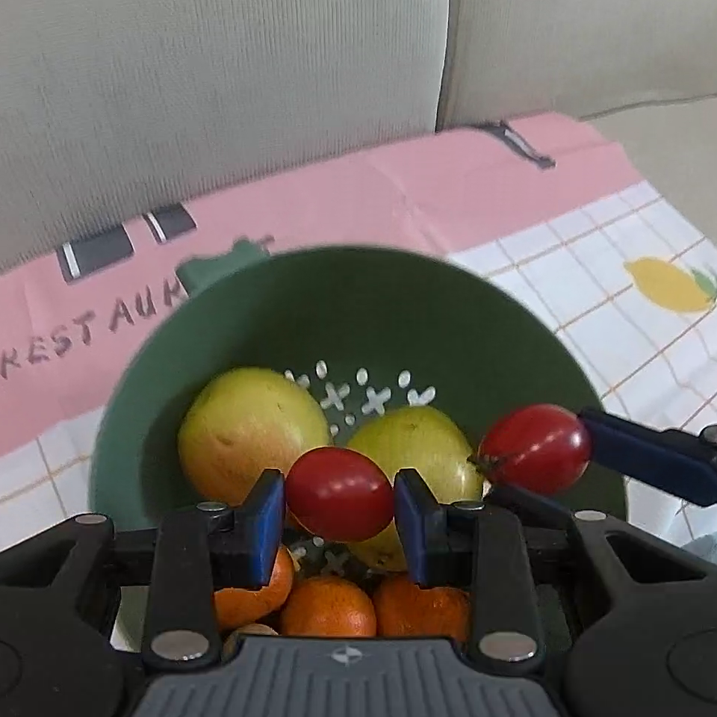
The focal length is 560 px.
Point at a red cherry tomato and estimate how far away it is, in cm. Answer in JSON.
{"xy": [338, 492], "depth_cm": 14.3}
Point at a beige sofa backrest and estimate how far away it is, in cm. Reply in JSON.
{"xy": [81, 75], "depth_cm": 25.2}
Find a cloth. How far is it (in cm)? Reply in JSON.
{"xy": [603, 299], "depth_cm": 33.3}
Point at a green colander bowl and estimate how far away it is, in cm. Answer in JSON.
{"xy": [267, 316], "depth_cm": 22.5}
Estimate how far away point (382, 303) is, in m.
0.24
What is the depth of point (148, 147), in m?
0.30
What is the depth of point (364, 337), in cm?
25.3
